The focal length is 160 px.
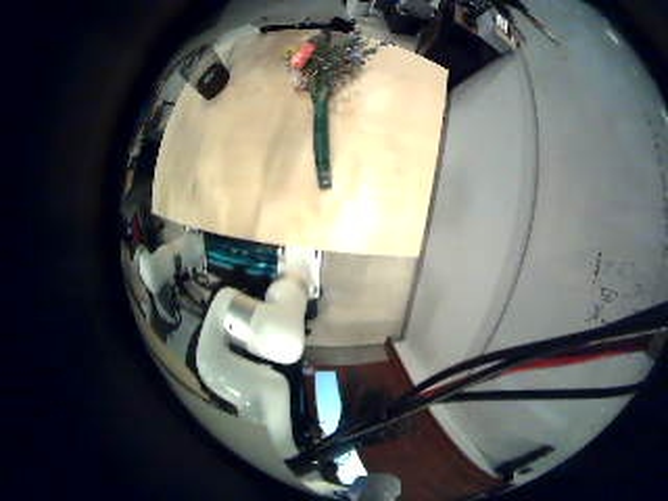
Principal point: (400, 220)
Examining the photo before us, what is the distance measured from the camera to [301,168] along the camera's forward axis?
14.17 inches

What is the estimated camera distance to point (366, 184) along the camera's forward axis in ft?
1.418

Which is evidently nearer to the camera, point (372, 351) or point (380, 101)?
point (380, 101)

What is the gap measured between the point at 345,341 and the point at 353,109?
1.763m

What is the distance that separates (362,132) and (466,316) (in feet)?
3.362

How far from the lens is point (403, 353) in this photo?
3.912ft

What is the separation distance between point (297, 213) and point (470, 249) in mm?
857

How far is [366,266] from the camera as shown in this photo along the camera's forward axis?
119.3 centimetres

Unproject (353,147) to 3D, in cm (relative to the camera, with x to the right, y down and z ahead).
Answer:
(-13.1, -20.5, 40.2)

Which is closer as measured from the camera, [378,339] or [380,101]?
[380,101]

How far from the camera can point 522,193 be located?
604 millimetres

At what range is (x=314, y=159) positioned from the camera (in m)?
0.368

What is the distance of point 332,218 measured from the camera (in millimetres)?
411

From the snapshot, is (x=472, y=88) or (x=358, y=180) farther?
(x=472, y=88)

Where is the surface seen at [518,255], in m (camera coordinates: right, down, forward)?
(0.530, 0.158, 0.591)

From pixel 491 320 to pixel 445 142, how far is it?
4.198ft

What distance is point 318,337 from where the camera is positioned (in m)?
1.124

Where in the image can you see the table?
(251,178)
